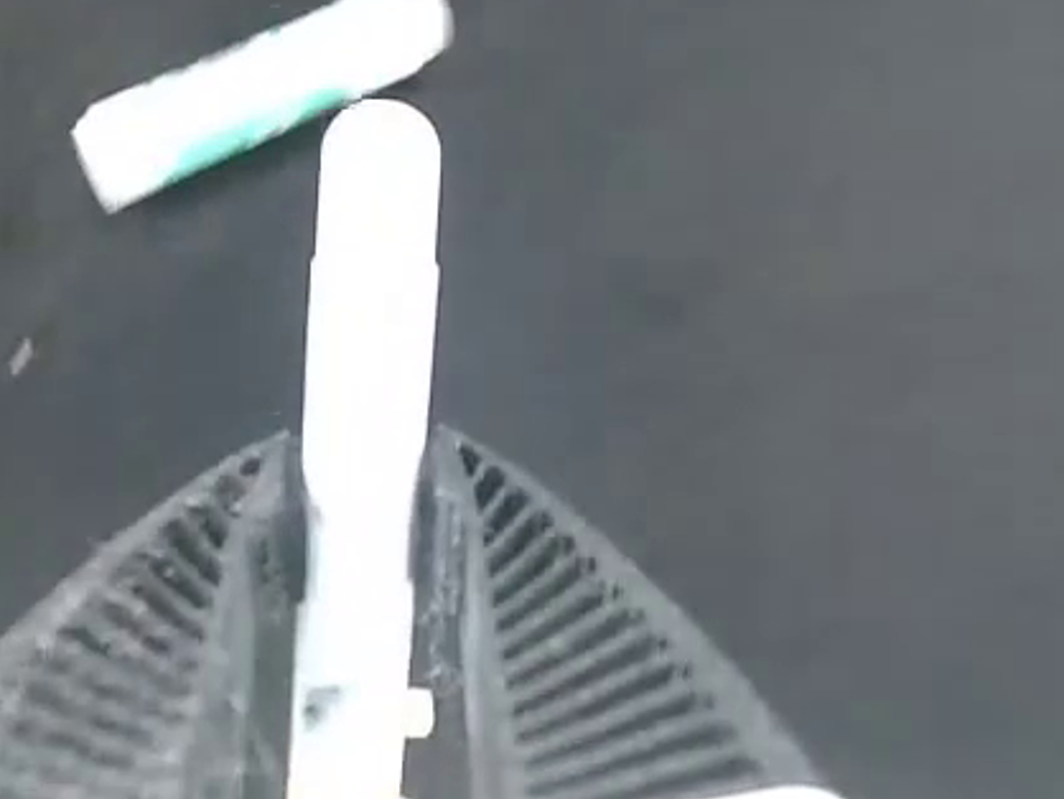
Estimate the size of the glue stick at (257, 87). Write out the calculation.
Physical span ≈ 9.7 cm
Endpoints: (81, 168), (447, 1)
Apparent span = √((447 - 81)² + (168 - 1)²) = 402 px
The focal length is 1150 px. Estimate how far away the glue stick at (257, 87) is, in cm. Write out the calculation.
Distance from the camera = focal length · physical span / apparent span = 1150 · 9.7 / 402 = 27.7 cm
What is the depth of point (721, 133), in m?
0.293
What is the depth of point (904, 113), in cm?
30.2
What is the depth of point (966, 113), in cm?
30.5
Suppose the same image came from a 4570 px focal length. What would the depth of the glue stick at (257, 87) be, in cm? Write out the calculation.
Distance from the camera = focal length · physical span / apparent span = 4570 · 9.7 / 402 = 110.3 cm
